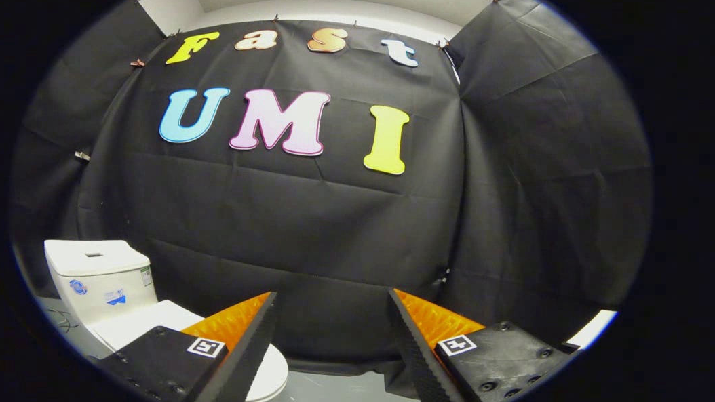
The black wall at (302, 232) has a depth from the camera of 72 centimetres.
The image puts the spot at (273, 205) at a depth of 71 centimetres.
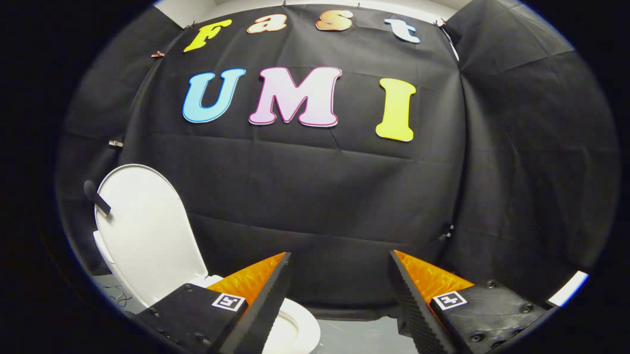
The spot at (358, 233) has a depth from the camera of 70 centimetres.
The image puts the spot at (470, 244) at a depth of 55 centimetres.
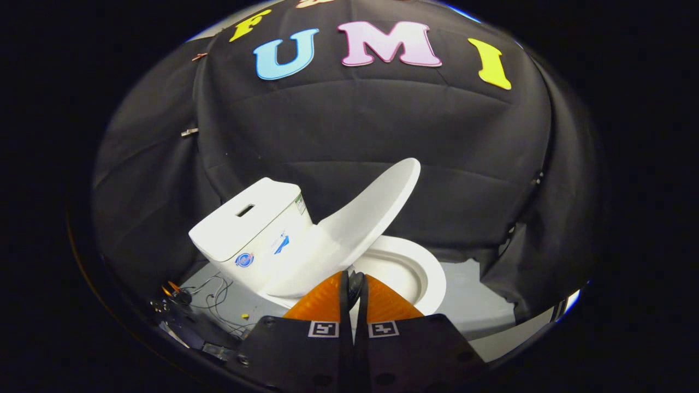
The grey floor at (474, 305) has a depth from the camera of 54 centimetres.
The image puts the tank at (251, 224) at a depth of 40 centimetres.
